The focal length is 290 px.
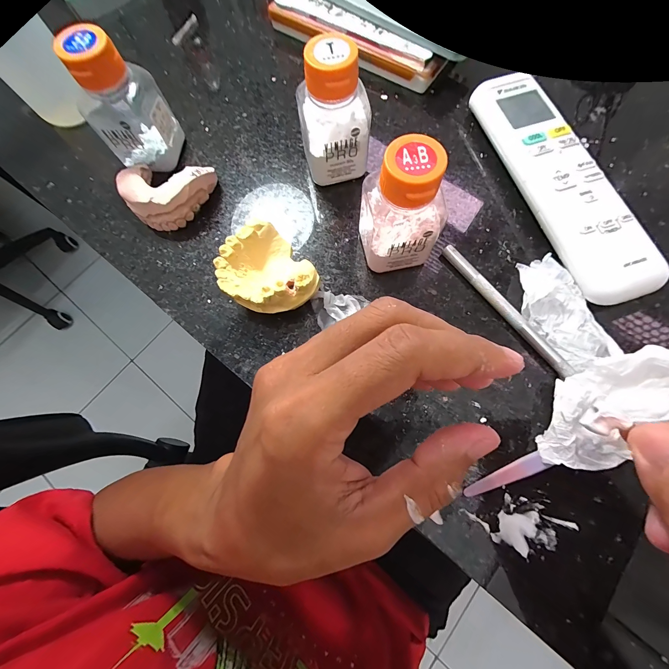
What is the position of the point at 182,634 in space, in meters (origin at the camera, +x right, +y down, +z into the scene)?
(-0.106, 0.210, 0.205)

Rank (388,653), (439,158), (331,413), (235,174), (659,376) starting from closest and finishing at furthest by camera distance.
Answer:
(331,413) → (439,158) → (659,376) → (235,174) → (388,653)

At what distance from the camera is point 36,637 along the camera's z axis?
0.169 metres

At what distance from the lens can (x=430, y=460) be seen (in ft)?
0.327

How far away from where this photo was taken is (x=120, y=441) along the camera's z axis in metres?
0.417

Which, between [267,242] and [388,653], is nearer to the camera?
[267,242]

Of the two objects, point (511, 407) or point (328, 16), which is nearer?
point (511, 407)

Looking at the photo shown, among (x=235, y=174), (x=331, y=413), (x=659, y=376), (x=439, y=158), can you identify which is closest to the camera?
(x=331, y=413)

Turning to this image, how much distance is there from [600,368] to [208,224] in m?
0.261

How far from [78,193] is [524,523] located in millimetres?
373

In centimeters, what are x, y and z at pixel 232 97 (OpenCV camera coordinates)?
(-8.6, -19.9, 24.6)

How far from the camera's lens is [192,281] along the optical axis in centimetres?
20.1

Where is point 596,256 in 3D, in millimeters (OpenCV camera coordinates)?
(157, -47, 176)

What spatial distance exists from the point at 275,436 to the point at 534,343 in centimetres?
16.6

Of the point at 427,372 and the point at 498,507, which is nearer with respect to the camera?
the point at 427,372

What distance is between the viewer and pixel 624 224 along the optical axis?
0.583 ft

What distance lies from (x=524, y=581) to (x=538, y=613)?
1.4cm

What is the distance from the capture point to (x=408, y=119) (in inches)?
9.19

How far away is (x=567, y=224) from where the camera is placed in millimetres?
183

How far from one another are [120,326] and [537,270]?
48.81 inches

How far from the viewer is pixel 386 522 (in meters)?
0.101

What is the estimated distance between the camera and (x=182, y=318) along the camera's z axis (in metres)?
0.195

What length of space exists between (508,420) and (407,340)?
128mm
